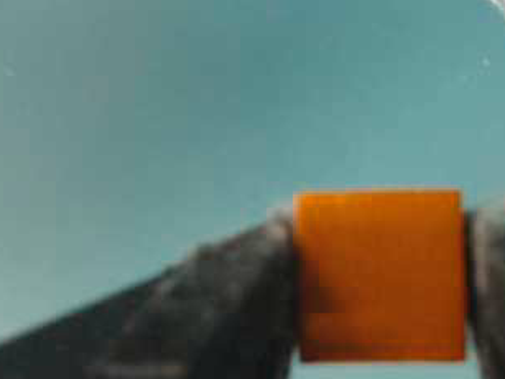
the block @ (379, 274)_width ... 2.2 cm
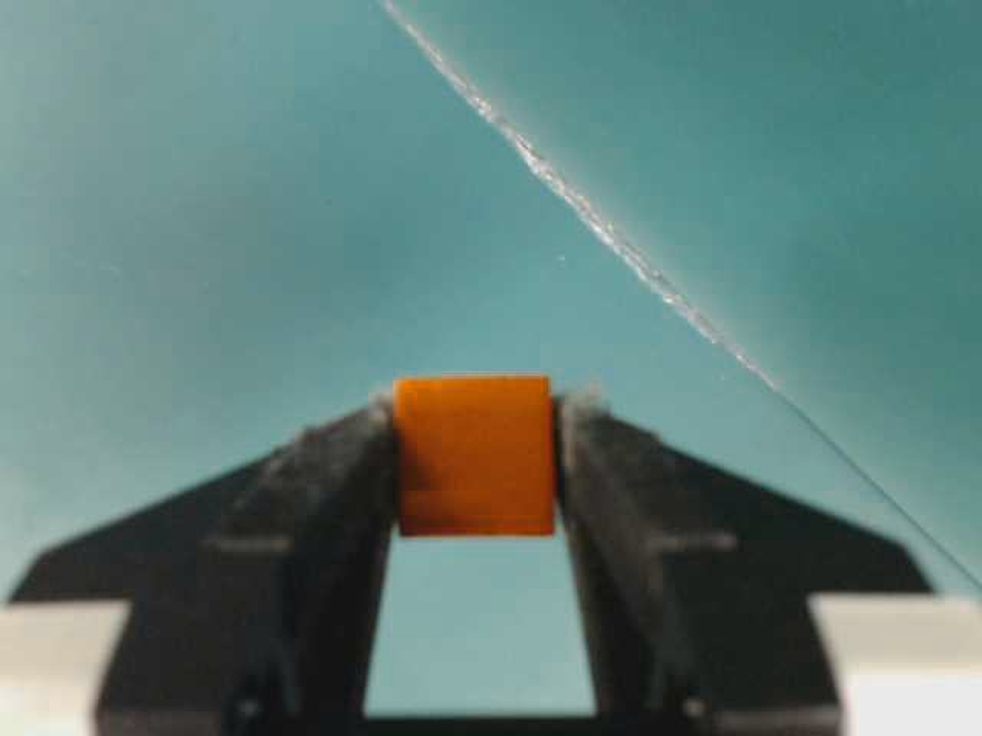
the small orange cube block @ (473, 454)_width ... 2.2 cm
